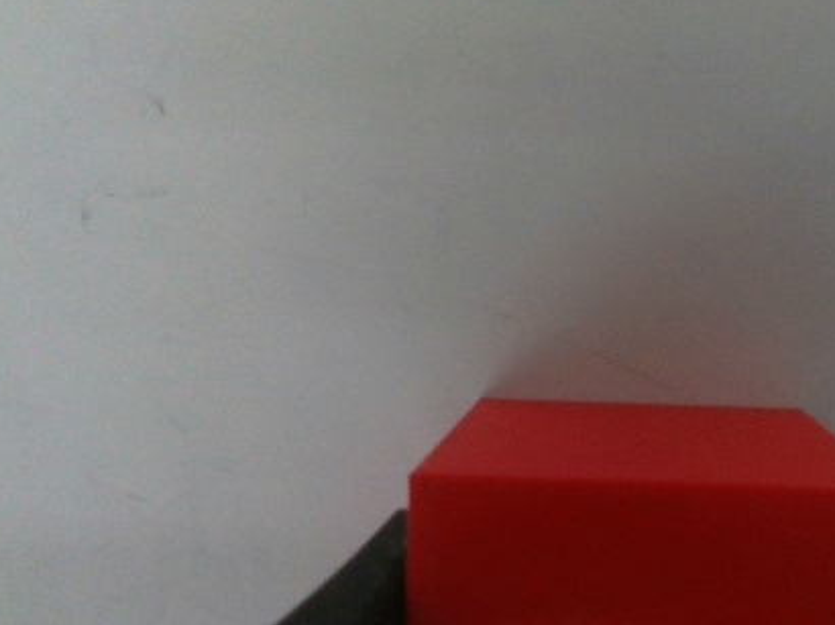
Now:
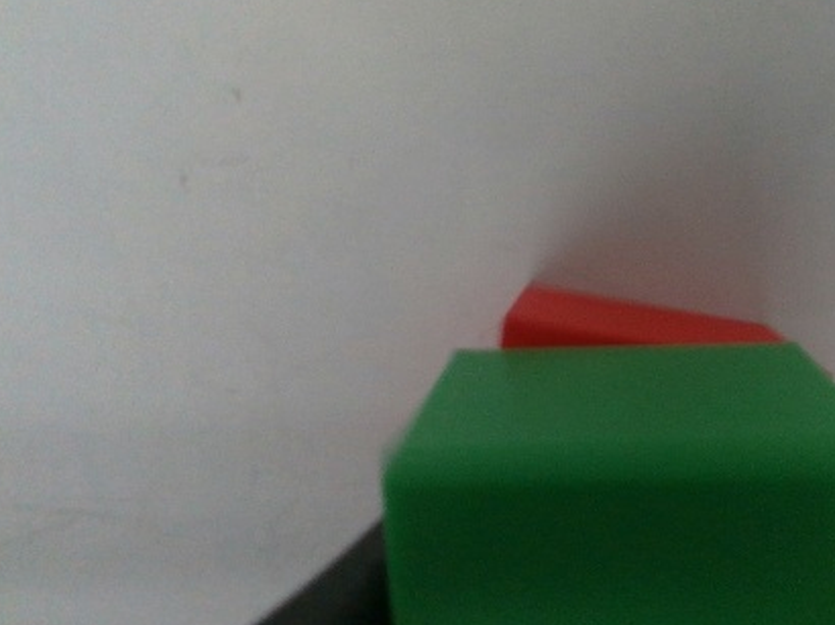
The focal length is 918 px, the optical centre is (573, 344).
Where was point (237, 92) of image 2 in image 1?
[159, 105]
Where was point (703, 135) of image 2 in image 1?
[769, 179]
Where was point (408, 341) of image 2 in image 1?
[372, 436]
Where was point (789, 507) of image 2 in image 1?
moved
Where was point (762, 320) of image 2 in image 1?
out of view
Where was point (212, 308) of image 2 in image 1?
[114, 386]
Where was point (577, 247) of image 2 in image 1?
[599, 320]
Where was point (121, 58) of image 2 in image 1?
[9, 56]
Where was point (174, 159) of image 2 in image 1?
[71, 190]
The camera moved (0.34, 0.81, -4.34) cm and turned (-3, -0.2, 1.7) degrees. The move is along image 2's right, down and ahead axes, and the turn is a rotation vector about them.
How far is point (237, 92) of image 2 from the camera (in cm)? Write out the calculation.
In image 1: (159, 105)
Lens distortion: small
With the camera's turn undone = (159, 105) rotated by (3, 0.2, -1.7) degrees = (149, 66)
Disparity in x = 149 - 237 = -88 px
Pixels from centre = 149 - 573 = -424 px
Depth = (focal length · move right - pixels from centre · move ahead) / disparity = (918 · 0.34 - (-424) · (-4.34)) / (-88) = (312.12 - 1840.16) / (-88) = -1528.04 / (-88) = 17.4 cm
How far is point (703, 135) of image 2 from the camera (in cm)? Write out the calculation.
In image 1: (769, 179)
Lens distortion: small
With the camera's turn undone = (769, 179) rotated by (3, 0.2, -1.7) degrees = (769, 123)
Disparity in x = 769 - 703 = 66 px
Pixels from centre = 769 - 573 = 196 px
Depth = (focal length · move right - pixels from centre · move ahead) / disparity = (918 · 0.34 - 196 · (-4.34)) / 66 = (312.12 - (-850.64)) / 66 = 1162.76 / 66 = 17.6 cm
